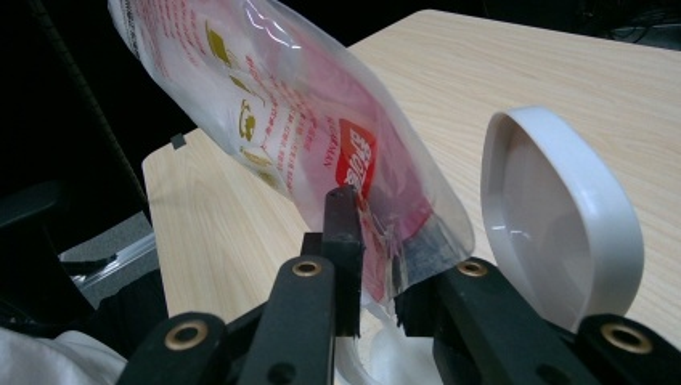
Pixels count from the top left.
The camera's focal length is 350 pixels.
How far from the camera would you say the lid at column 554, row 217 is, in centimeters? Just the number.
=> 12.3
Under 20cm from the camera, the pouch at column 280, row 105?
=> yes
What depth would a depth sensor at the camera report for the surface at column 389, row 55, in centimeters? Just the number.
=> 57.7
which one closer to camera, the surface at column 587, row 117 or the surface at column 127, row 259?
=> surface at column 587, row 117
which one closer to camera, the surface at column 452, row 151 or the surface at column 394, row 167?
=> surface at column 394, row 167
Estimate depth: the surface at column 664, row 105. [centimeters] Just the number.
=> 33.7
